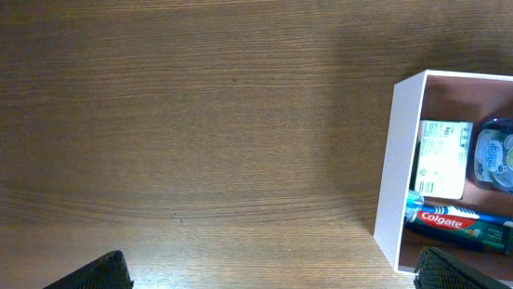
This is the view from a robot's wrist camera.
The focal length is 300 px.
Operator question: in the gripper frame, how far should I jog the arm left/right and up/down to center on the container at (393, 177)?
Go 124 millimeters right and 87 millimeters down.
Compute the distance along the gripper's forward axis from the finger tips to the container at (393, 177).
I'd say 209 millimeters.
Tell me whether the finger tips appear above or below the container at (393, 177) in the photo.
The finger tips appear below the container at (393, 177) in the photo.
